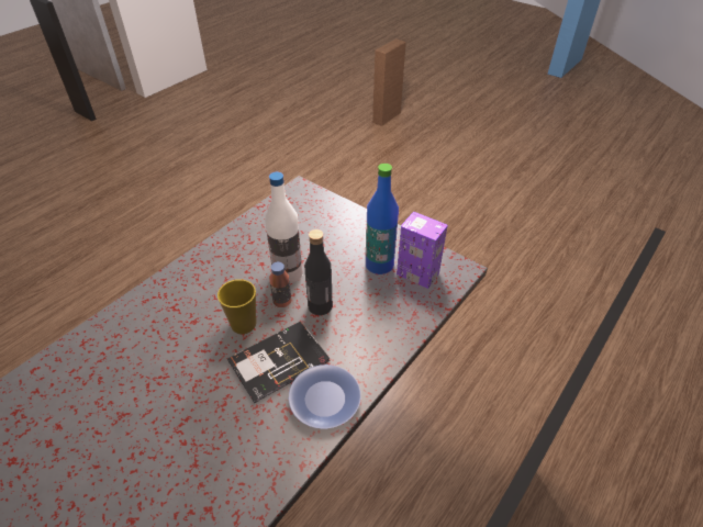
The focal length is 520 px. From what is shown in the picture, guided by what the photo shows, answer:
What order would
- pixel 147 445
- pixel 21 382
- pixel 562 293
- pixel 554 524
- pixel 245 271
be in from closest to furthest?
pixel 147 445 < pixel 21 382 < pixel 245 271 < pixel 554 524 < pixel 562 293

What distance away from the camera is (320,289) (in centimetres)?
117.3

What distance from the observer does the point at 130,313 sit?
4.069ft

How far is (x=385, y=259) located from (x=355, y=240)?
15.4 cm

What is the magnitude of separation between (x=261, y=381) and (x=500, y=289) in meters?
1.502

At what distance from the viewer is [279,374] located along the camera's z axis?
110.9 centimetres

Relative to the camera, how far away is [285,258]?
1247 millimetres

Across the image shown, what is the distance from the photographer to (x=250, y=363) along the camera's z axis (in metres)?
1.128

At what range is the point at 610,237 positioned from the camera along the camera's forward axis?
257.3 centimetres

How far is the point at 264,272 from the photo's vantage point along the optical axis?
52.64 inches

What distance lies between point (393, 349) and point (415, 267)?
0.222 meters

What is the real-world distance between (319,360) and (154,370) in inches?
14.04

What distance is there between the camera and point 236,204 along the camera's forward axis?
274.9 centimetres

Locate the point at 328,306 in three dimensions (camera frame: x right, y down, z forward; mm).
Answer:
(-53, 102, 1230)

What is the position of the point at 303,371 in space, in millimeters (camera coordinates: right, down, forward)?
(-101, 230, 1106)

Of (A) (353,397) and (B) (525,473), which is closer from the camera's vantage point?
(B) (525,473)

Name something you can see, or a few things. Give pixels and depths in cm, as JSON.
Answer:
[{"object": "bottle", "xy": [280, 286], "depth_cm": 120.1}, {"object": "plate", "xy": [324, 396], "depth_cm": 107.8}, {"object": "box", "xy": [421, 249], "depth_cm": 122.8}]

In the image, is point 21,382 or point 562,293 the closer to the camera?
point 21,382
